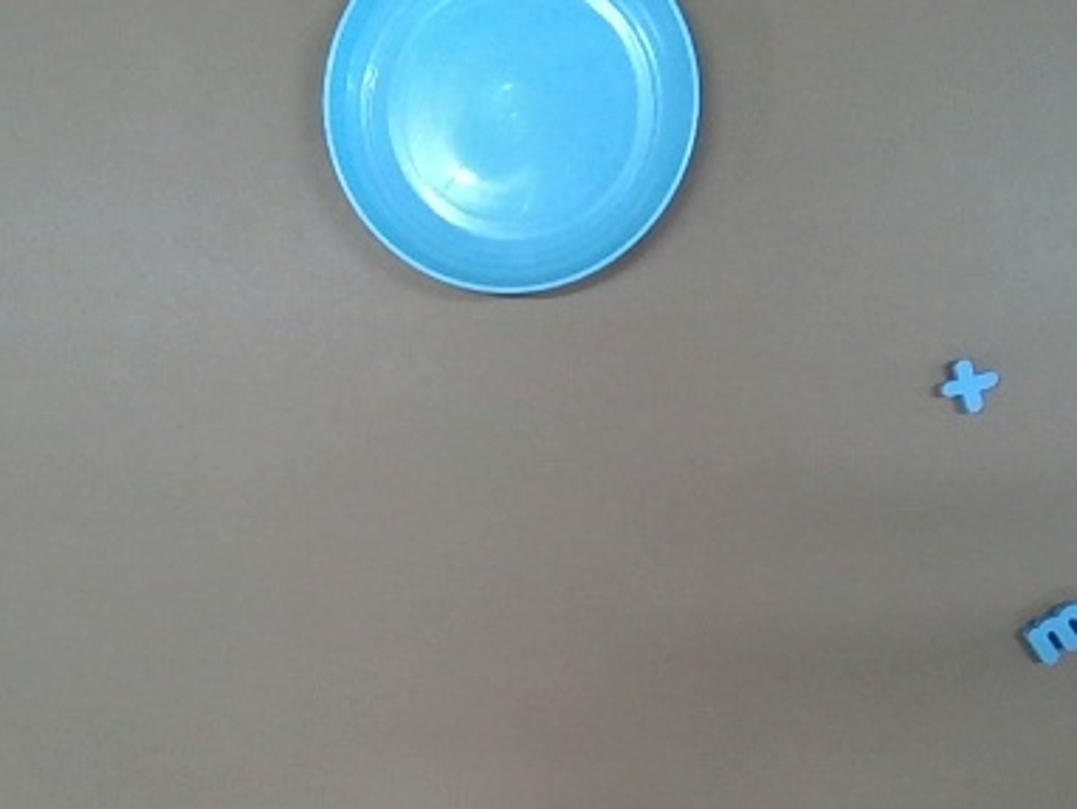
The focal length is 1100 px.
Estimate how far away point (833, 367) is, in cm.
61.2
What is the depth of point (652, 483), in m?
0.626
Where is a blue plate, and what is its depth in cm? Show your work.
Pixel: (511, 60)
Edge pixels: (325, 98), (697, 98)
Size in pixels = 697 − 325 = 372 px
Physical size ≈ 19.8 cm
Distance from the camera = focal length × physical size ÷ size in pixels = 1100 × 19.8 ÷ 372 = 58.5 cm
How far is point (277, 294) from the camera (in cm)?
62.2
